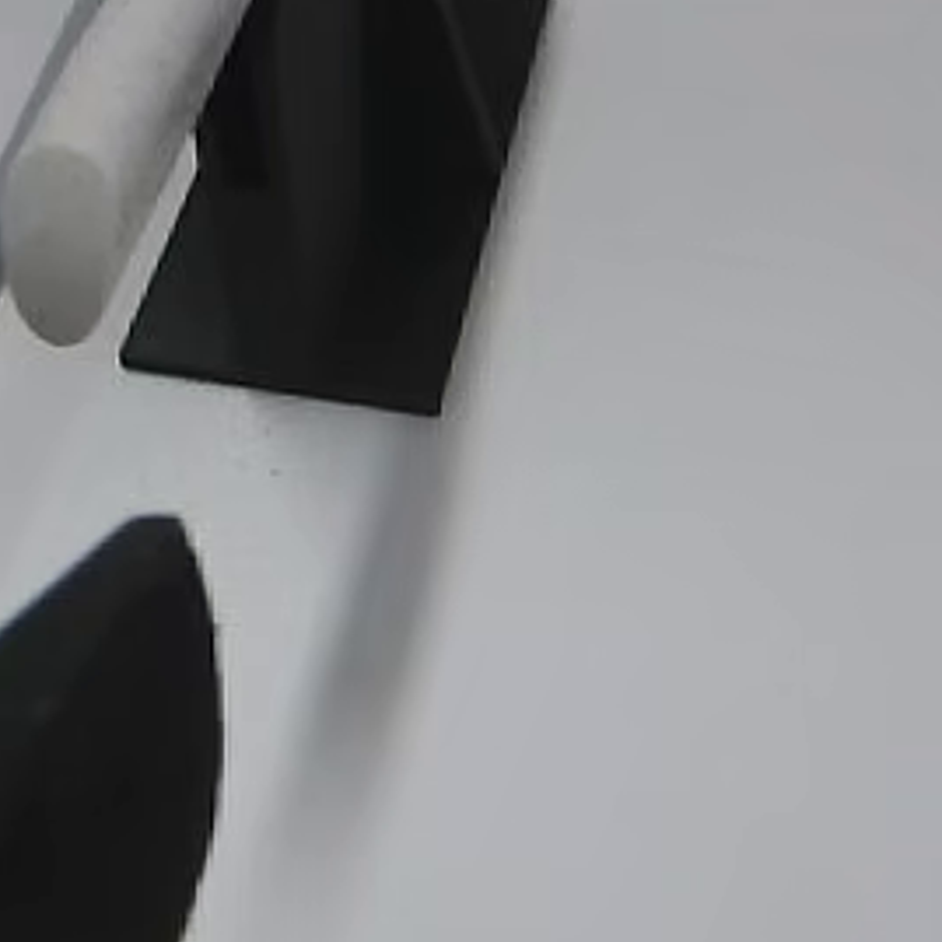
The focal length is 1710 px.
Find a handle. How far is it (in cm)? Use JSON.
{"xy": [89, 169], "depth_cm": 26.3}
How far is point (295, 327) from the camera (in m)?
0.396
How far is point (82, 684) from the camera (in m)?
0.093
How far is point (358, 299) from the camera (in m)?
0.428
